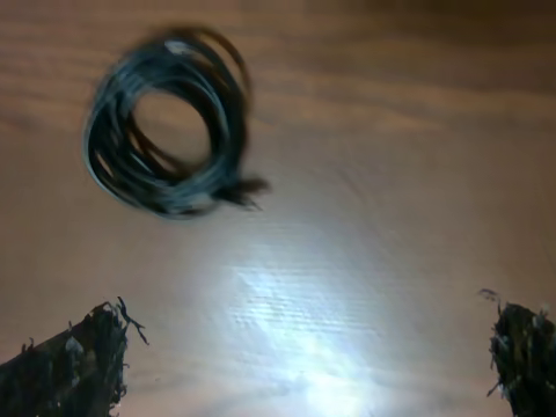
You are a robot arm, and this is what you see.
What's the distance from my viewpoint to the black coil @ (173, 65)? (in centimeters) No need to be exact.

About 24 centimeters.

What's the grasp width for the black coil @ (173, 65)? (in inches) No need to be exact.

About 4 inches.

